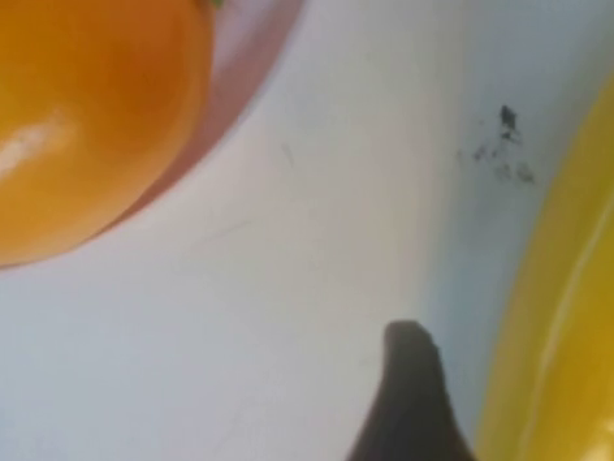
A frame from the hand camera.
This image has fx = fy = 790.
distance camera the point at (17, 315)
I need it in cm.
19.8 centimetres.
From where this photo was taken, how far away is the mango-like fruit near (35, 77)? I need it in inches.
4.9 inches.
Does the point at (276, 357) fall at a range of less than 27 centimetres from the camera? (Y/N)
Y.
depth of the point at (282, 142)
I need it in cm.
17.8 centimetres.
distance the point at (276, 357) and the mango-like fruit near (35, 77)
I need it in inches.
3.5 inches.
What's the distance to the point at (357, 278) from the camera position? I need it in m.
0.181 metres.
